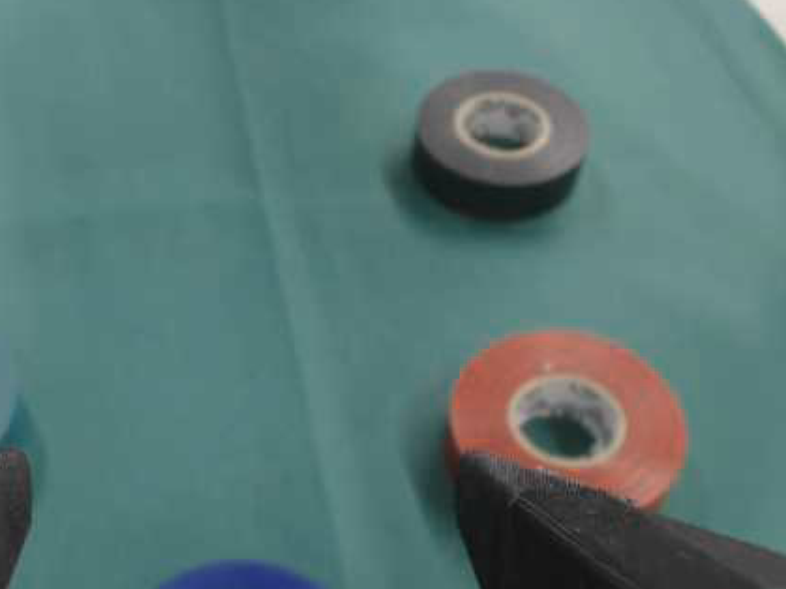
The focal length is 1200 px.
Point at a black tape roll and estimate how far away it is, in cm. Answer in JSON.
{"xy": [501, 137], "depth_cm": 47.8}
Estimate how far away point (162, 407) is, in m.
0.402
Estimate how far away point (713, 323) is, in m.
0.424
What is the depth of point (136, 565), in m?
0.366
